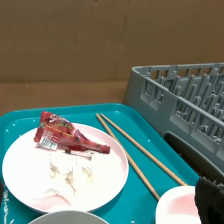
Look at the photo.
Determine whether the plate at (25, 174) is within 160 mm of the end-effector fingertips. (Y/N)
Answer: N
